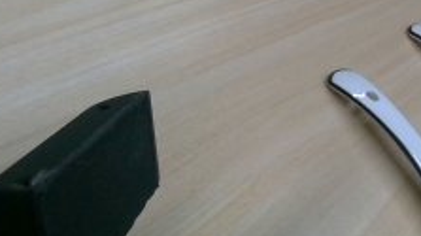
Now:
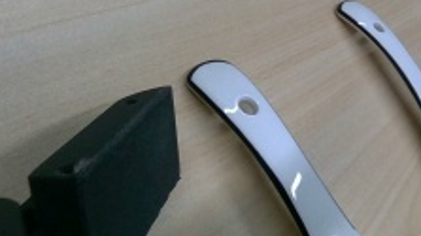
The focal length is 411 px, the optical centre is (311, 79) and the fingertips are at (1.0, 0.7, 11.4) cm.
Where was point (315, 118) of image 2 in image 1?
[408, 108]
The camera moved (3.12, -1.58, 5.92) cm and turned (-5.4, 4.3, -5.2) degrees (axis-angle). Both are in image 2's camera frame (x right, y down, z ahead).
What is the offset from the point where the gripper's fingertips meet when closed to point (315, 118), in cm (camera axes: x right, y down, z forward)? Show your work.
Same point in image 1: (408, 108)
Lens distortion: small
Corrected for the turn = (408, 108) rotated by (5.4, -4.3, 5.2) degrees = (375, 76)
Parallax in x = 375 - 315 = 60 px
Pixels from centre = 375 - 311 = 64 px
Depth = (focal length * move right - pixels from centre * move ahead) / parallax = (411 * 3.12 - 64 * 5.92) / 60 = (1282.32 - 378.88) / 60 = 903.44 / 60 = 15.1 cm
Right of the camera = (x - centre x) * depth / focal length = (315 - 311) * 15.1 / 411 = 0.1 cm
Down from the camera = (y - centre y) * depth / focal length = (118 - 79) * 15.1 / 411 = 1.4 cm
From the fingertips = (right, down, depth) - fingertips = (0.1, 1.4, 15.1) - (1.0, 0.7, 11.4) = (-0.9, 0.7, 3.7) cm
If I closed now, would that point be between the fingertips? no
